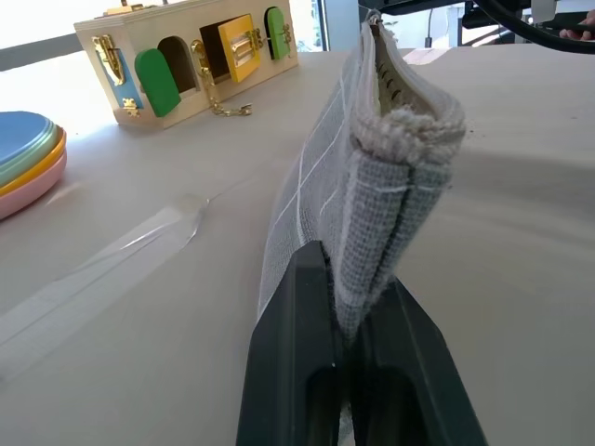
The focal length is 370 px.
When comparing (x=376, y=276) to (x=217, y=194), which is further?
(x=217, y=194)

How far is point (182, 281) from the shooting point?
0.701ft

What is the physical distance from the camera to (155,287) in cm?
21.3

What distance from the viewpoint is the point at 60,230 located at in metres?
0.290

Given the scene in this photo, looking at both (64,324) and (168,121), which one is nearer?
(64,324)

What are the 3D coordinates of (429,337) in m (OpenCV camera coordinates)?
(0.022, 0.019, 0.061)

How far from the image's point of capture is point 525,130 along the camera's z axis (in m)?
0.297

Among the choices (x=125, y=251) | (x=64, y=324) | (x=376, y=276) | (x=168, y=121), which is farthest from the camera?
(x=168, y=121)

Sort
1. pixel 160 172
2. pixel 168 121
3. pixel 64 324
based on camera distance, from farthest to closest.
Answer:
1. pixel 168 121
2. pixel 160 172
3. pixel 64 324

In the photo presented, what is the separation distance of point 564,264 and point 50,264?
31.1cm

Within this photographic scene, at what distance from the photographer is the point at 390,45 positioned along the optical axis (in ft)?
0.313

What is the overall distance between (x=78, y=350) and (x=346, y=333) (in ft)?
0.569

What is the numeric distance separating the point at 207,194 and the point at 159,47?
25.5 cm

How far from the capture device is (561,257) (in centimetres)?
17.8

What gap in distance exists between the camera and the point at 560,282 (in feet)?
0.546

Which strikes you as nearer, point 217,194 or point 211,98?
point 217,194

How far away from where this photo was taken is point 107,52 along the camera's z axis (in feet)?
1.451

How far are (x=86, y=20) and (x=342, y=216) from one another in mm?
519

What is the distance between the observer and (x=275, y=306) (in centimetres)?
6.6

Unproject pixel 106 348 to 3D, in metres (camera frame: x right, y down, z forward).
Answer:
(-0.095, 0.061, 0.180)

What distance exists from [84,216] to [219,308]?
7.31 inches

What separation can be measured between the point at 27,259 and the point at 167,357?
0.555ft

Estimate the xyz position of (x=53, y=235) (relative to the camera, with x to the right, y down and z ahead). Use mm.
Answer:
(-193, 7, 287)
